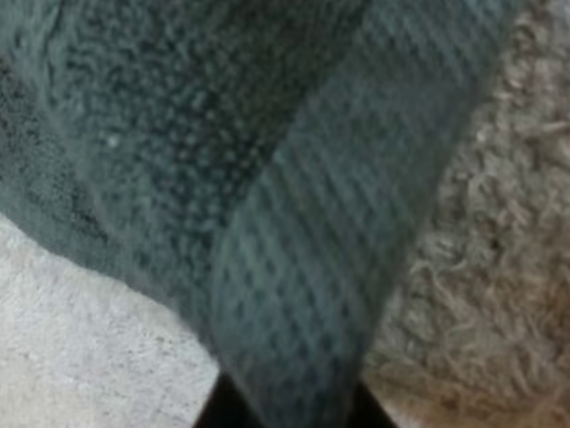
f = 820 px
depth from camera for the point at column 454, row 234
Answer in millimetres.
Close to 121 millimetres.
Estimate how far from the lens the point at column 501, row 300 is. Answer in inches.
The depth is 4.7 inches.
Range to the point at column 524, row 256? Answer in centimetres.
The depth is 11.6 centimetres.
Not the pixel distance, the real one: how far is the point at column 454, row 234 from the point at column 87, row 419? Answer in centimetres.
They're about 11.0 centimetres apart.
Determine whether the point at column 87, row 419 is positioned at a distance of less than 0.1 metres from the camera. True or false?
false
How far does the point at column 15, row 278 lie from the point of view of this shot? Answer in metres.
The point at column 15, row 278 sits about 0.190 metres away.
